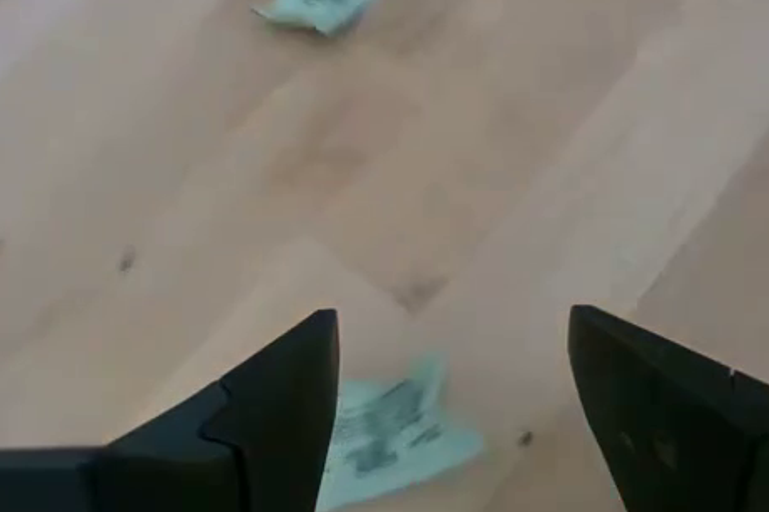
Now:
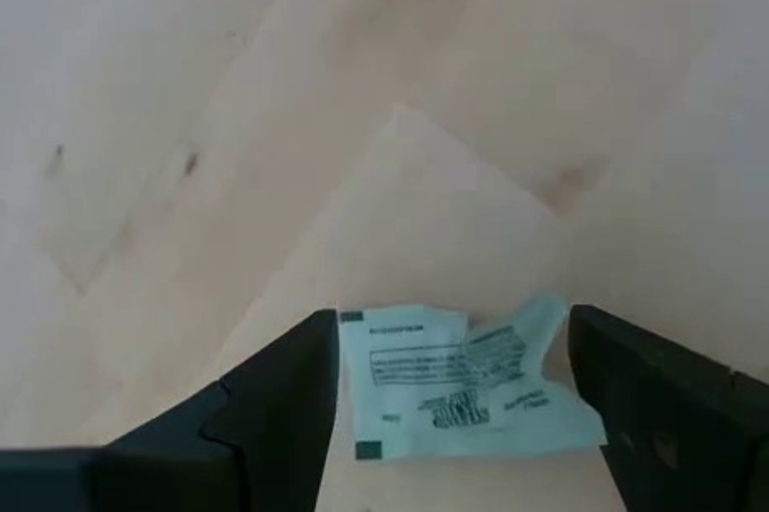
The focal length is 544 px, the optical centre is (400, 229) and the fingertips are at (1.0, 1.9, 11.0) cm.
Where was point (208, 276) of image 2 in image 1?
[125, 358]
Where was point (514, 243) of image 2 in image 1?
[380, 334]
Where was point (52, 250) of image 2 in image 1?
out of view
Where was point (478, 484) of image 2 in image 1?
out of view
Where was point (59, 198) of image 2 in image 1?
out of view
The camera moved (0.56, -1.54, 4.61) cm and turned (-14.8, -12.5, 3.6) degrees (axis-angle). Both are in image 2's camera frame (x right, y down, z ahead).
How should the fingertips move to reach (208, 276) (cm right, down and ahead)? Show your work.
In image 1: (125, 358)
Lens distortion: small
Corrected for the turn = (125, 358) rotated by (14.8, 12.5, -3.6) degrees = (270, 222)
Parallax in x = 270 − 208 = 62 px
Pixels from centre = 270 − 400 = -130 px
Depth = (focal length × move right − pixels from centre × move ahead) / parallax = (544 × 0.56 − (-130) × 4.61) / 62 = (304.64 − (-599.3)) / 62 = 903.94 / 62 = 14.6 cm
Right of the camera = (x − centre x) × depth / focal length = (208 − 400) × 14.6 / 544 = -5.2 cm
Down from the camera = (y − centre y) × depth / focal length = (276 − 229) × 14.6 / 544 = 1.3 cm
Offset = (right, down, depth) − fingertips = (-5.2, 1.3, 14.6) − (1.0, 1.9, 11.0) = (-6.2, -0.6, 3.6) cm
Between the fingers? no
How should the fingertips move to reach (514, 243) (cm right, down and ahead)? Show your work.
In image 1: (380, 334)
Lens distortion: small
Corrected for the turn = (380, 334) rotated by (14.8, 12.5, -3.6) degrees = (502, 190)
Parallax in y = 190 − 243 = -53 px
Pixels from centre = 190 − 229 = -39 px
Depth = (focal length × move down − pixels from centre × move ahead) / parallax = (544 × (-1.54) − (-39) × 4.61) / (-53) = (-837.76 − (-179.79)) / (-53) = -657.97 / (-53) = 12.4 cm
Right of the camera = (x − centre x) × depth / focal length = (514 − 400) × 12.4 / 544 = 2.6 cm
Down from the camera = (y − centre y) × depth / focal length = (243 − 229) × 12.4 / 544 = 0.3 cm
Offset = (right, down, depth) − fingertips = (2.6, 0.3, 12.4) − (1.0, 1.9, 11.0) = (1.6, -1.6, 1.4) cm
Between the fingers? no
